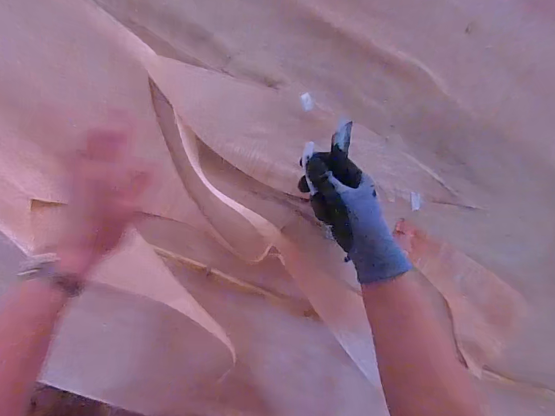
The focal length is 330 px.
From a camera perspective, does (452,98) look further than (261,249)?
Yes

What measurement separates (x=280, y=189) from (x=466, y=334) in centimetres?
38.0

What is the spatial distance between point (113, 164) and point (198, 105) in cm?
13.7

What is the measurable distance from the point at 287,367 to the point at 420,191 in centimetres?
33.6

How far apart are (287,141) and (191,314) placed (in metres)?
0.275

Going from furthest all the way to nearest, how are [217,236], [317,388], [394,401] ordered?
1. [317,388]
2. [217,236]
3. [394,401]

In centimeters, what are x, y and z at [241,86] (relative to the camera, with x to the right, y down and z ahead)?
(-5.2, -17.0, 45.9)

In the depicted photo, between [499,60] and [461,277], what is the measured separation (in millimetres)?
338

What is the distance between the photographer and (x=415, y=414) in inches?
14.74

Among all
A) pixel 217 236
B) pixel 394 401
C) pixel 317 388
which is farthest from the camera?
pixel 317 388

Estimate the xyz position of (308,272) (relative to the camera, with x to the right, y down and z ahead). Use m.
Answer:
(0.042, 0.093, 0.480)

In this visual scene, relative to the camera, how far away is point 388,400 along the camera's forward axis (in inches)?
15.45

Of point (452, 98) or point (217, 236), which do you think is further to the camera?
point (452, 98)

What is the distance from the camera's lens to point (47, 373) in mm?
394

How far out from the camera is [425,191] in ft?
1.761

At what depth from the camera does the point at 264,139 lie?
47.6 cm

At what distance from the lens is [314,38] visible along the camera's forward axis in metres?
0.499

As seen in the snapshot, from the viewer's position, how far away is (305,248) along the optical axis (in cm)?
47.9

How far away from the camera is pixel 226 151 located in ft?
1.492

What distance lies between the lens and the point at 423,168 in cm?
53.5

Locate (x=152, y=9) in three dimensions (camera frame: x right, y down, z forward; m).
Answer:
(-0.169, -0.268, 0.429)

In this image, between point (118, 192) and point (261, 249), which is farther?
point (261, 249)

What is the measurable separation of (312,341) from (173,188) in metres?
0.302
